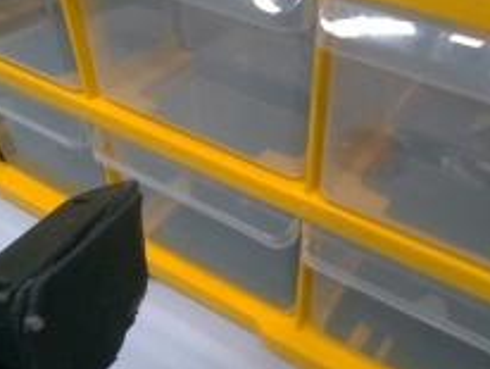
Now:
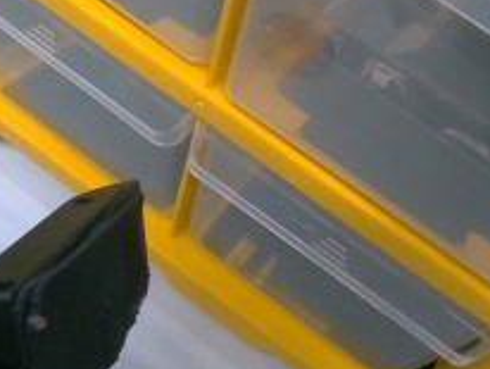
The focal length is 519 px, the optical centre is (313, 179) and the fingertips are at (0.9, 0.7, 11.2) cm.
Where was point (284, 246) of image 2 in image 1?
[395, 317]
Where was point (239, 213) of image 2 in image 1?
[351, 295]
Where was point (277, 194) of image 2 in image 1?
[380, 268]
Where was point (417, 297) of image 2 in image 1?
out of view
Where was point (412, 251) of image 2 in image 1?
out of view
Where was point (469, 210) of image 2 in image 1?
out of view
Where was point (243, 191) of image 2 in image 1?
[351, 270]
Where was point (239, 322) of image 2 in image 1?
out of view
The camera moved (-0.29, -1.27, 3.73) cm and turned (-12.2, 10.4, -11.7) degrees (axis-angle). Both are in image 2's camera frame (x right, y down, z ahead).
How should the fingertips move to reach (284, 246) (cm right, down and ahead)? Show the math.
Same point in image 1: (395, 317)
Lens distortion: small
Without the rotation = (395, 317) rotated by (12.2, -10.4, 11.7) degrees = (282, 207)
Disparity in y = 207 - 246 = -39 px
Pixels from centre = 207 - 179 = 28 px
Depth = (focal length * move down - pixels from centre * move ahead) / disparity = (519 * (-1.27) - 28 * 3.73) / (-39) = (-659.13 - 104.44) / (-39) = -763.57 / (-39) = 19.6 cm
Right of the camera = (x - centre x) * depth / focal length = (284 - 313) * 19.6 / 519 = -1.1 cm
Down from the camera = (y - centre y) * depth / focal length = (246 - 179) * 19.6 / 519 = 2.5 cm
Offset = (right, down, depth) - fingertips = (-1.1, 2.5, 19.6) - (0.9, 0.7, 11.2) = (-2.0, 1.8, 8.4) cm
Between the fingers? no
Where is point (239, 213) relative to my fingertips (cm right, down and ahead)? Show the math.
Same point in image 1: (351, 295)
Lens distortion: small
Without the rotation = (351, 295) rotated by (12.2, -10.4, 11.7) degrees = (244, 179)
Disparity in y = 179 - 213 = -34 px
Pixels from centre = 179 - 179 = 0 px
Depth = (focal length * move down - pixels from centre * move ahead) / disparity = (519 * (-1.27) - 0 * 3.73) / (-34) = (-659.13 - 0) / (-34) = -659.13 / (-34) = 19.4 cm
Right of the camera = (x - centre x) * depth / focal length = (239 - 313) * 19.4 / 519 = -2.8 cm
Down from the camera = (y - centre y) * depth / focal length = (213 - 179) * 19.4 / 519 = 1.3 cm
Offset = (right, down, depth) - fingertips = (-2.8, 1.3, 19.4) - (0.9, 0.7, 11.2) = (-3.7, 0.6, 8.2) cm
Between the fingers? no
